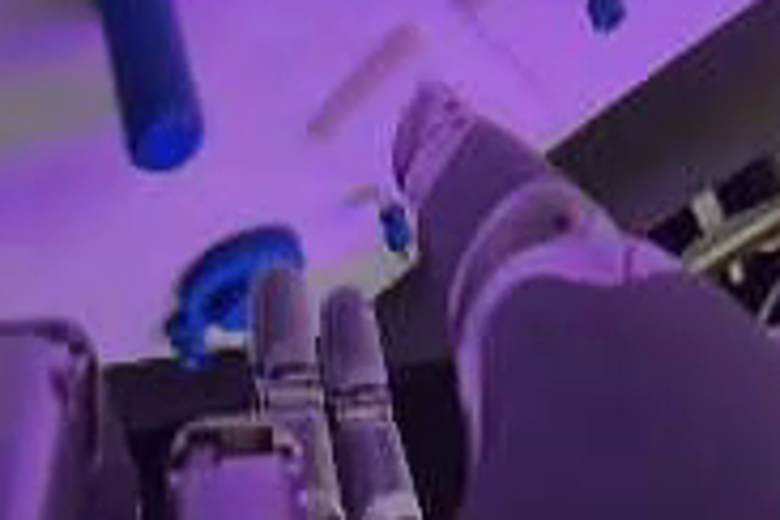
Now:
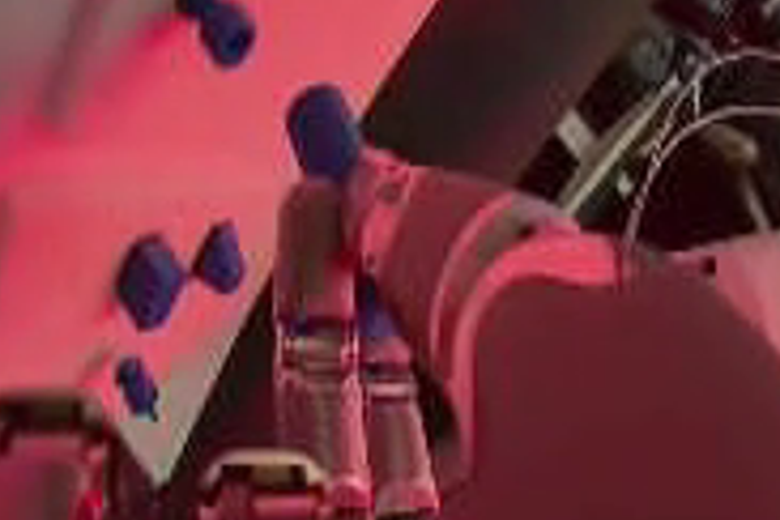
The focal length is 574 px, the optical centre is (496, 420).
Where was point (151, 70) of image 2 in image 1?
[535, 0]
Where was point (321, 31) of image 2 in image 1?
[625, 33]
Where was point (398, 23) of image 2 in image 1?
[664, 51]
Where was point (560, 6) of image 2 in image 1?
[759, 89]
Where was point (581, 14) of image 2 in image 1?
[769, 102]
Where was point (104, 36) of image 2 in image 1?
out of view
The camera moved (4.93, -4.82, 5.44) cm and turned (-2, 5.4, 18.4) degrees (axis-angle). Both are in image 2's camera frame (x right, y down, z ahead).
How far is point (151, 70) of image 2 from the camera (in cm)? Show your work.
Match in image 1: (535, 0)
Lens distortion: too large to triangulate
Depth by eye ≈ 12.7 cm
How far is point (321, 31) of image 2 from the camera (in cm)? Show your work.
Match in image 1: (625, 33)
Lens distortion: too large to triangulate
Depth by eye ≈ 18.1 cm
